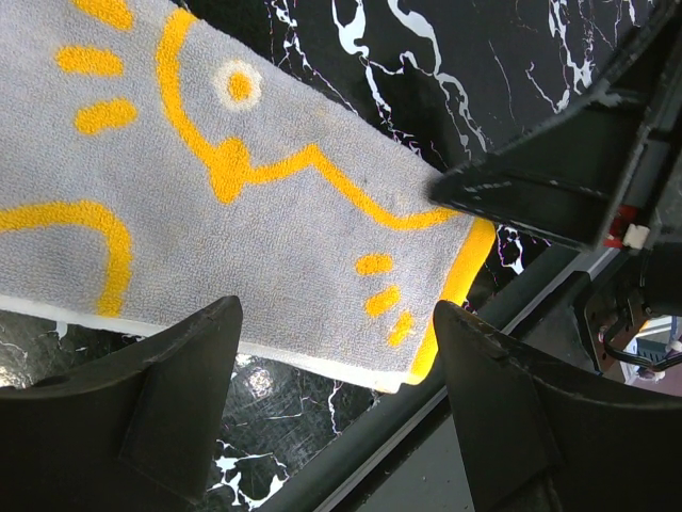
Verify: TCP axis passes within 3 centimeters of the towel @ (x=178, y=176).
nope
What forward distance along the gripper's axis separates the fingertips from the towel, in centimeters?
about 4.8 centimeters
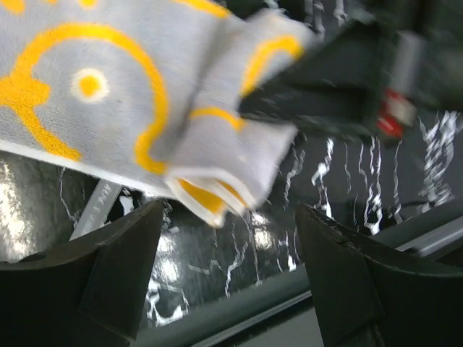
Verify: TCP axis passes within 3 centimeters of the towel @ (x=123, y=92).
nope
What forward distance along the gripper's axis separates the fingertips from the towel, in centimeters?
about 6.6 centimeters
